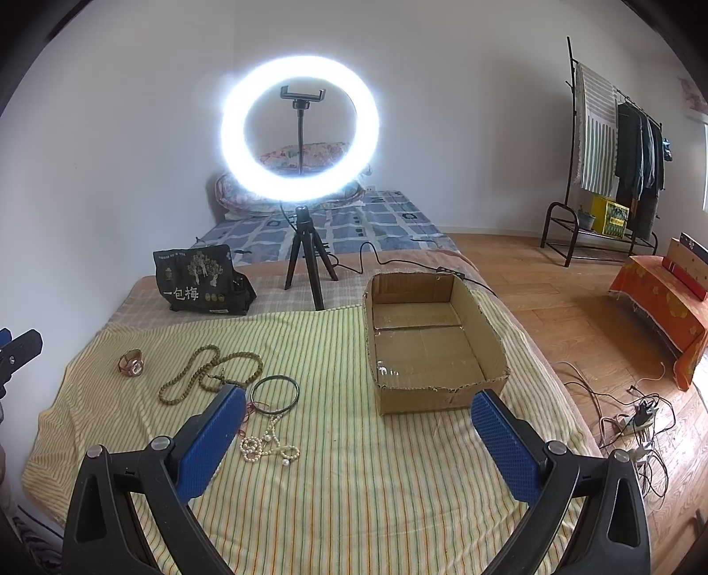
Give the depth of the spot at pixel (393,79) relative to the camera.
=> about 1.229 m
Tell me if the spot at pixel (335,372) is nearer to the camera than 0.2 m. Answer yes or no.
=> no
